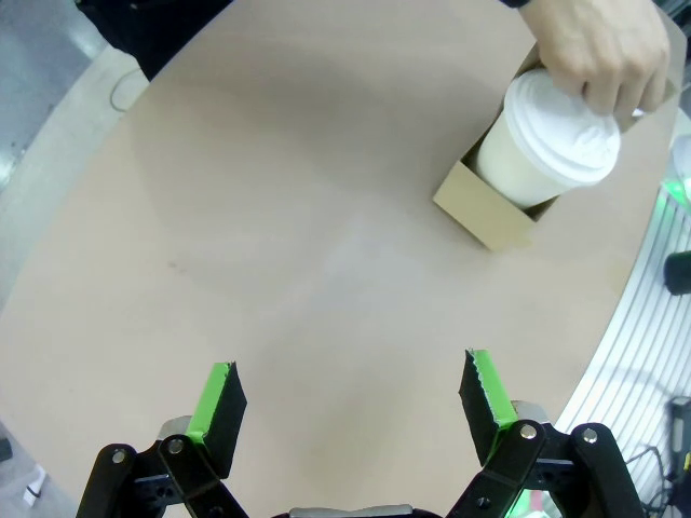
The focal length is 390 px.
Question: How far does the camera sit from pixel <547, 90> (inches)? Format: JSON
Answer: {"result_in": 8.6}

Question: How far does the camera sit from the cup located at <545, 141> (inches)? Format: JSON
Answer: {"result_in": 8.5}

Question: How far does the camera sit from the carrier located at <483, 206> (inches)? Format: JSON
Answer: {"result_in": 13.3}

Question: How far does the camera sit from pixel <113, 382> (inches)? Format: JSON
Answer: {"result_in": 14.0}

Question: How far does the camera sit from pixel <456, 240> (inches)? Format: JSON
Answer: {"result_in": 15.3}

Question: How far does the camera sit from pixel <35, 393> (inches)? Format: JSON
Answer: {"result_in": 13.6}

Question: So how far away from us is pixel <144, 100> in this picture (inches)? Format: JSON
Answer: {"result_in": 15.5}

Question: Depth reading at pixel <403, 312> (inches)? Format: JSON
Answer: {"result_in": 14.9}

